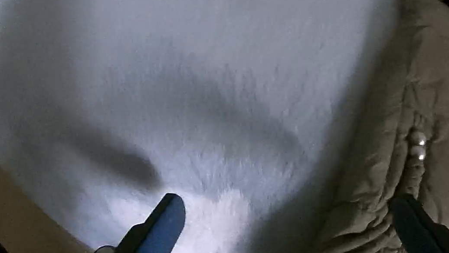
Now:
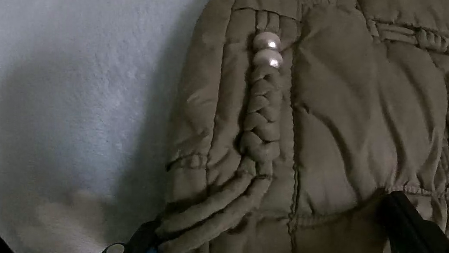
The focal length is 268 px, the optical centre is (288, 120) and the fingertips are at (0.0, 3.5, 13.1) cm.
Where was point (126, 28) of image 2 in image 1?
[302, 56]
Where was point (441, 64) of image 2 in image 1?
out of view
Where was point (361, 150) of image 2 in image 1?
[447, 221]
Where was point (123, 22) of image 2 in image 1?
[299, 48]
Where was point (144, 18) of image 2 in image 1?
[321, 56]
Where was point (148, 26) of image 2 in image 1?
[322, 66]
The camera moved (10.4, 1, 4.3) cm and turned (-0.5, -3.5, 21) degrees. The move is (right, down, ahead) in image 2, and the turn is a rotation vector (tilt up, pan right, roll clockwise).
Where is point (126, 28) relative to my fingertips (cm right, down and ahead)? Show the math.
Same point in image 1: (302, 56)
Lens distortion: too large to triangulate
Estimated depth ≈ 14.2 cm
Right of the camera ≈ -10.4 cm
Down from the camera ≈ -6.0 cm
Offset = (right, down, depth) − fingertips = (-10.4, -6.0, 14.2) − (0.0, 3.5, 13.1) = (-10.4, -9.5, 1.1) cm
Between the fingers? no
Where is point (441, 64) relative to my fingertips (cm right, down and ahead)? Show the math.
Same point in image 1: out of view, so can't triangulate
Estimated depth ≈ 14.0 cm
Right of the camera ≈ 9.2 cm
Down from the camera ≈ -3.4 cm
Offset = (right, down, depth) − fingertips = (9.2, -3.4, 14.0) − (0.0, 3.5, 13.1) = (9.2, -6.9, 0.9) cm
Between the fingers? no
